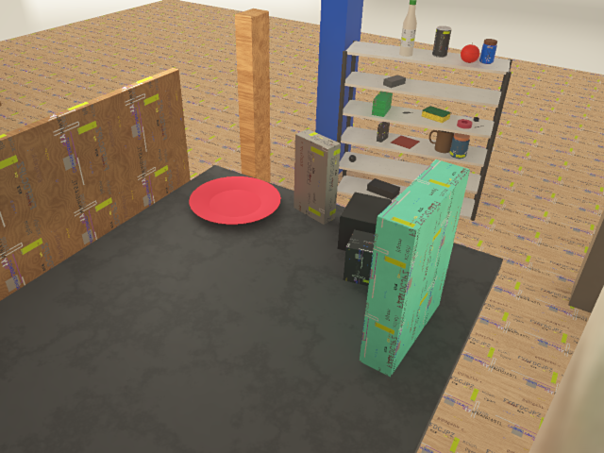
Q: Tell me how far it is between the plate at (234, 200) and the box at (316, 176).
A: approx. 0.22 meters
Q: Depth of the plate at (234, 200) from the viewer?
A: approx. 1.24 meters
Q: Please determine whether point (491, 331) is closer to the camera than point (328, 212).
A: nope
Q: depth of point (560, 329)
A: approx. 2.06 meters
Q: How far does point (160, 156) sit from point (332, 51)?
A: approx. 1.54 meters
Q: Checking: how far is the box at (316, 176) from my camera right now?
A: approx. 1.13 meters
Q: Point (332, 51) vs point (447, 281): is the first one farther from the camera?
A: yep
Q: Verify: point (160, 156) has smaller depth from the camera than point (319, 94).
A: yep
